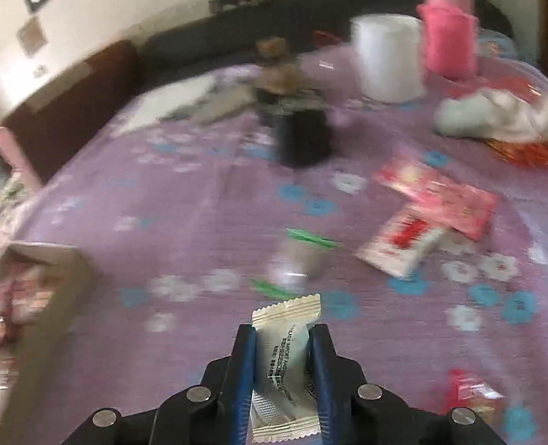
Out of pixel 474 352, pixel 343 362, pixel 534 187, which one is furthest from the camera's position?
pixel 534 187

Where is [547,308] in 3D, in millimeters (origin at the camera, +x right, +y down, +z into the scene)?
(171, 49, 135)

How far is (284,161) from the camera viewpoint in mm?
299

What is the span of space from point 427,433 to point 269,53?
44.9 centimetres

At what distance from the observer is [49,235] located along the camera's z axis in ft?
1.18

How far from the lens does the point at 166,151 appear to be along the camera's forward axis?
1.370 feet

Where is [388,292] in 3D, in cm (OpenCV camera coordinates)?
(7.2, 4.3, 18.4)

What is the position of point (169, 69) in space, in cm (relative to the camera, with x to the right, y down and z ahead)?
(-54.3, -80.9, 144.2)

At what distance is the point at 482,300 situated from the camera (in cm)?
16.0

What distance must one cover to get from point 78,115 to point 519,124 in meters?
1.65

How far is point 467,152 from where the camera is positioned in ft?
0.80

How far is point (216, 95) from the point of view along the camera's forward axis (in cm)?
51.0

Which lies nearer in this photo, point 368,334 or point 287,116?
point 368,334

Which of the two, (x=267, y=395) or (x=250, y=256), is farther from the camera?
(x=250, y=256)

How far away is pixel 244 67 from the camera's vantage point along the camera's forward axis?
23.17 inches

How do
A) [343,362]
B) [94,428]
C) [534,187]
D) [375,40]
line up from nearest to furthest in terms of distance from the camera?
[94,428] < [343,362] < [534,187] < [375,40]

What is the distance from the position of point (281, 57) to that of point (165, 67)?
4.365 ft

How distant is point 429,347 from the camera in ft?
0.50

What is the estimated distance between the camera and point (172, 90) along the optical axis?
24.68 inches

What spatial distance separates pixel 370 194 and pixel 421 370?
14.7 centimetres

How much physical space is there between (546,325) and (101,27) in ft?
7.64

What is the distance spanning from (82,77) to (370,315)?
1706 mm

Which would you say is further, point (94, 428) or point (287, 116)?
point (287, 116)
